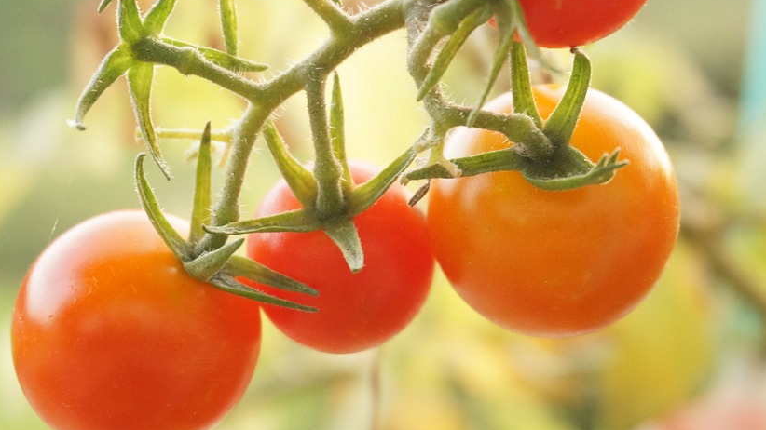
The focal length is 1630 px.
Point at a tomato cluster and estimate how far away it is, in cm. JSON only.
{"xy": [474, 224], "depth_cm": 17.6}
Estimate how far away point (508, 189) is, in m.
0.174
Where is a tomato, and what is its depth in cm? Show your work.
Pixel: (556, 229)
Opposite edges: (444, 272), (674, 179)
Apparent size = sqrt((674 - 444)^2 + (272 - 179)^2) = 248 px
Real size ≈ 2.7 cm
Distance = focal length * real size / apparent size = 1630 * 2.7 / 248 = 17.7 cm
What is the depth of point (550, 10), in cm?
16.2
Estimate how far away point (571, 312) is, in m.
0.176
